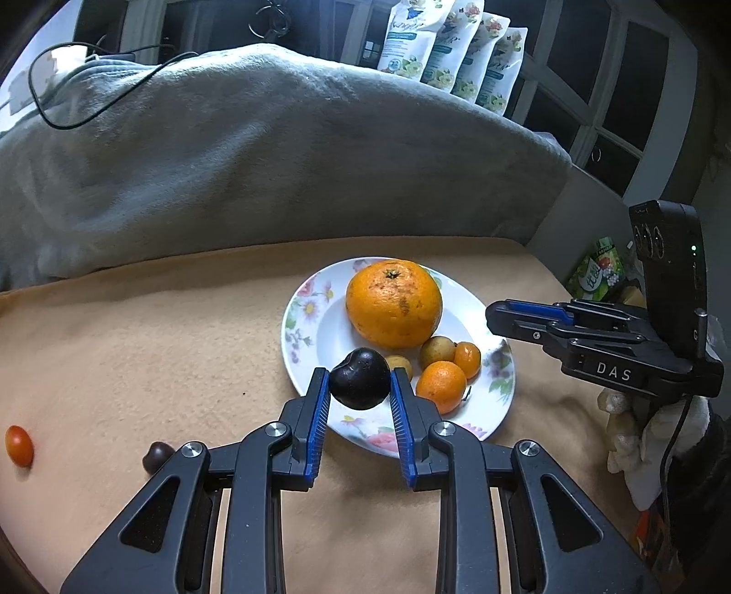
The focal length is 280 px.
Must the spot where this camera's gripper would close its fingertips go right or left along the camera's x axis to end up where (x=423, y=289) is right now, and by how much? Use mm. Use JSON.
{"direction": "right", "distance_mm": 44}

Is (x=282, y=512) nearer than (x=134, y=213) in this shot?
Yes

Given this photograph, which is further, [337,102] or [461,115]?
[461,115]

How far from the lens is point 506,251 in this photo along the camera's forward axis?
0.38 metres

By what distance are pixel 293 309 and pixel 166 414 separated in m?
0.12

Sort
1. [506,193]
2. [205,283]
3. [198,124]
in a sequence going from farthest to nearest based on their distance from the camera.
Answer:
[506,193], [205,283], [198,124]

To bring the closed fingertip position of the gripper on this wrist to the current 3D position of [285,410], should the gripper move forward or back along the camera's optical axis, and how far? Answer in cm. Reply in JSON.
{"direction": "back", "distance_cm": 4.1}

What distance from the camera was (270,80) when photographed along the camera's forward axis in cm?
15.2

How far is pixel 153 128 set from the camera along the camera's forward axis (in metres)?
0.14

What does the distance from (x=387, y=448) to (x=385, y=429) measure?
20 millimetres

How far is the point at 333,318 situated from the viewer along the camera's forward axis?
0.22m

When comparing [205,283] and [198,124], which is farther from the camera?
[205,283]

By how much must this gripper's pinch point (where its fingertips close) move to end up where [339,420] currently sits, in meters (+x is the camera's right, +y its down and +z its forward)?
(-0.011, 0.030, 0.018)

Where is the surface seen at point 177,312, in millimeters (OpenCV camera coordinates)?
(-152, 7, 200)

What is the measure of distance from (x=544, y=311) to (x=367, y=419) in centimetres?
14.4

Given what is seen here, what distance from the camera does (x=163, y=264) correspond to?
0.21 m

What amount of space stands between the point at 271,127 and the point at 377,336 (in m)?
0.17

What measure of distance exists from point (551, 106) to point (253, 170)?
1645 mm

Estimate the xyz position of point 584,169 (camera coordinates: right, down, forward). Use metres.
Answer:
(1.493, -0.896, 1.261)

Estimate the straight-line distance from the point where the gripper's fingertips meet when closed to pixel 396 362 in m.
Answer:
0.06

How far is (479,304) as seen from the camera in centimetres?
24.2

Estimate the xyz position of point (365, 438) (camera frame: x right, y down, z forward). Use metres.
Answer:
(0.003, 0.074, 0.141)

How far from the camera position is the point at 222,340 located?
0.20 m

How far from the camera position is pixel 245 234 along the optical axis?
0.23m

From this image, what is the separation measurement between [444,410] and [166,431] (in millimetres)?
185

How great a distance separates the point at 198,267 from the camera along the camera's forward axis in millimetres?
227

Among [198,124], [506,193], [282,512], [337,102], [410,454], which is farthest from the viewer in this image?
[506,193]
